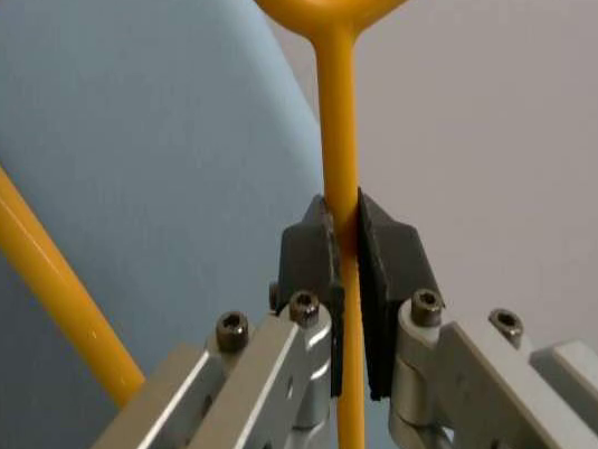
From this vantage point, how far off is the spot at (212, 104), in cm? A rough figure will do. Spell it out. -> Fifty centimetres.
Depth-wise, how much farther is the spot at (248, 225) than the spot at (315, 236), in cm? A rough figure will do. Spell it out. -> Forty centimetres.
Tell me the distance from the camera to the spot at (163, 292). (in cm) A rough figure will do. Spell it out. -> Fifty-three centimetres.
